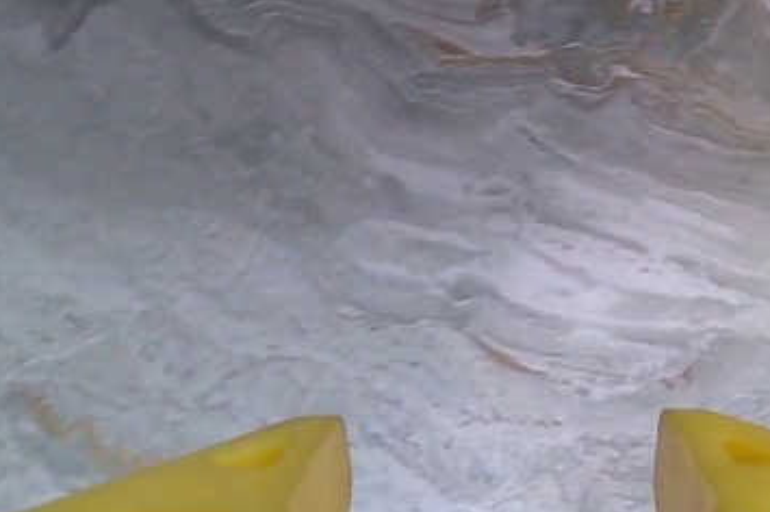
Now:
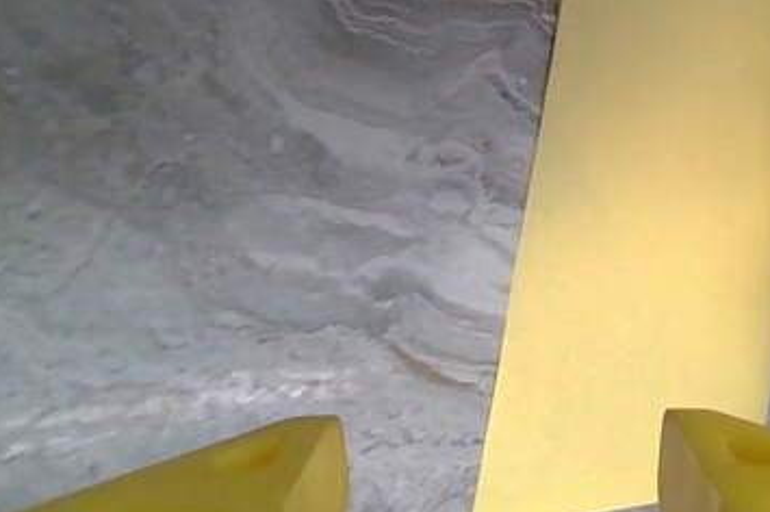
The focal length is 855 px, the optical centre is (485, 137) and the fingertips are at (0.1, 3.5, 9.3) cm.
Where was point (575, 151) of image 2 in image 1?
[599, 182]
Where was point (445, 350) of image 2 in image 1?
[517, 342]
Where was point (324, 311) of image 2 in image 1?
[416, 307]
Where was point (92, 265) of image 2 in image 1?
[252, 269]
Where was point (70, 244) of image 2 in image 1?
[237, 254]
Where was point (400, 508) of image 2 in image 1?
[498, 477]
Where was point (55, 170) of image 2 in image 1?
[224, 203]
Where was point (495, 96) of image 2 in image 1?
[526, 142]
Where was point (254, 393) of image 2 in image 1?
[371, 370]
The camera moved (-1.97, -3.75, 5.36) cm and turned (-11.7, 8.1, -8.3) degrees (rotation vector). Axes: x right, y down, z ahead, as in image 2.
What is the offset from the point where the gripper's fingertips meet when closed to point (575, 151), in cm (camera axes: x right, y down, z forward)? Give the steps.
Same point in image 1: (599, 182)
Lens distortion: small
With the camera's turn undone = (599, 182) rotated by (11.7, -8.1, 8.3) degrees = (483, 14)
Parallax in y = 14 - 151 = -137 px
Pixels from centre = 14 - 137 = -123 px
Depth = (focal length * move down - pixels from centre * move ahead) / parallax = (855 * (-3.75) - (-123) * 5.36) / (-137) = (-3206.25 - (-659.28)) / (-137) = -2546.97 / (-137) = 18.6 cm
Right of the camera = (x - centre x) * depth / focal length = (575 - 485) * 18.6 / 855 = 2.0 cm
Down from the camera = (y - centre y) * depth / focal length = (151 - 137) * 18.6 / 855 = 0.3 cm
From the fingertips = (right, down, depth) - fingertips = (2.0, 0.3, 18.6) - (0.1, 3.5, 9.3) = (1.9, -3.2, 9.3) cm
Between the fingers? no
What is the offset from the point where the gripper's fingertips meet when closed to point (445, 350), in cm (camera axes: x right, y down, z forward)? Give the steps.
Same point in image 1: (517, 342)
Lens distortion: small
With the camera's turn undone = (517, 342) rotated by (11.7, -8.1, 8.3) degrees = (380, 158)
Parallax in y = 158 - 350 = -192 px
Pixels from centre = 158 - 137 = 21 px
Depth = (focal length * move down - pixels from centre * move ahead) / parallax = (855 * (-3.75) - 21 * 5.36) / (-192) = (-3206.25 - 112.56) / (-192) = -3318.81 / (-192) = 17.3 cm
Right of the camera = (x - centre x) * depth / focal length = (445 - 485) * 17.3 / 855 = -0.8 cm
Down from the camera = (y - centre y) * depth / focal length = (350 - 137) * 17.3 / 855 = 4.3 cm
From the fingertips = (right, down, depth) - fingertips = (-0.8, 4.3, 17.3) - (0.1, 3.5, 9.3) = (-0.9, 0.8, 8.0) cm
Between the fingers? no
